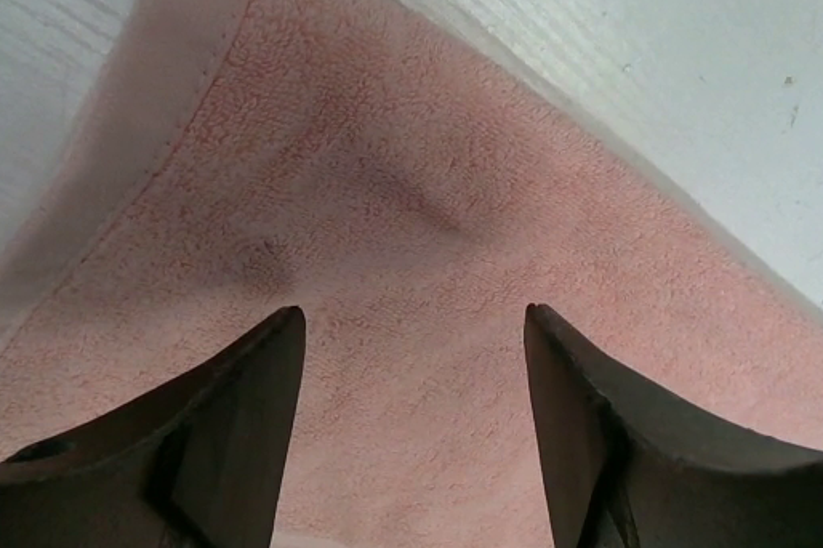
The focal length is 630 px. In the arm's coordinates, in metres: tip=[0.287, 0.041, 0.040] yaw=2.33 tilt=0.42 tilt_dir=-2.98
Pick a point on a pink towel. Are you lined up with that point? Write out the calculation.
Pink towel: pixel (289, 141)
Spot straight below the gripper: (395, 254)
Error right in the image ≈ -0.024 m
Error up in the image ≈ 0.035 m
Image right, in the arm's axes = (cos(yaw), sin(yaw)) = (cos(2.33), sin(2.33)) = (-0.688, 0.725)
Image up, in the arm's axes = (-sin(yaw), cos(yaw)) = (-0.725, -0.688)
Move = error right × image right + error up × image up = -0.024 × (-0.688, 0.725) + 0.035 × (-0.725, -0.688) = (-0.009, -0.041) m
Goal = tip + move = (0.287, 0.041) + (-0.009, -0.041) = (0.278, 0.000) m
Length of the move = √((-0.009)² + (-0.041)²) = 0.042 m
Lined up (within 0.02 m)? 0.042 ≥ 0.02, so no
